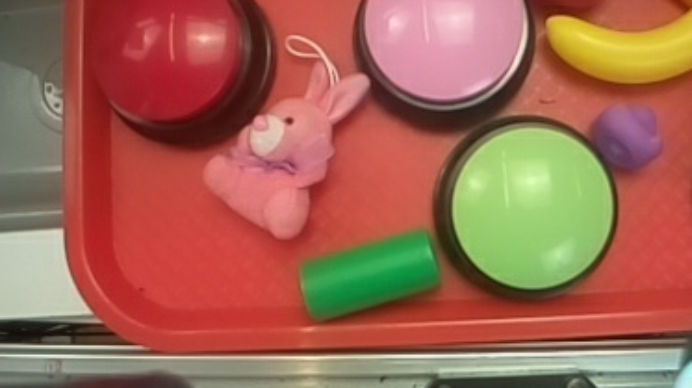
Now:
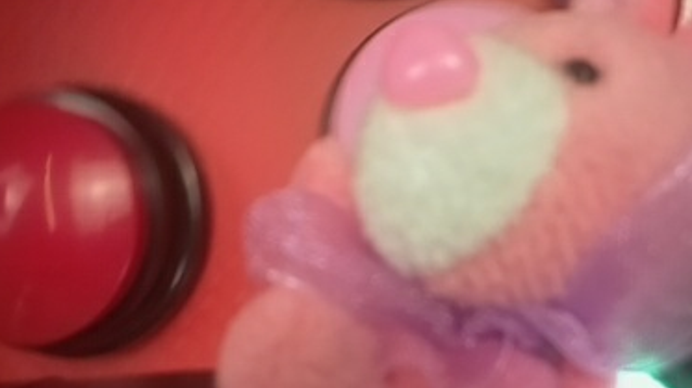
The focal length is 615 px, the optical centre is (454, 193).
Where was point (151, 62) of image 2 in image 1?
out of view
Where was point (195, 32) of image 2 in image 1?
out of view
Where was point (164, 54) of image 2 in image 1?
out of view
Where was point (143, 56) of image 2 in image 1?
out of view
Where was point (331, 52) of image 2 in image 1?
out of view
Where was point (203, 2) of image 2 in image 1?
out of view
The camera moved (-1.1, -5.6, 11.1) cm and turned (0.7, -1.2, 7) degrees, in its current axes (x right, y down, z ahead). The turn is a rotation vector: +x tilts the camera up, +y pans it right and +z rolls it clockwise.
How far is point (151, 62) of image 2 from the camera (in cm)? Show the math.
In image 1: out of view, so can't triangulate
Estimated depth ≈ 20.4 cm
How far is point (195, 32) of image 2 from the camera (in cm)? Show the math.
In image 1: out of view, so can't triangulate
Estimated depth ≈ 20.5 cm
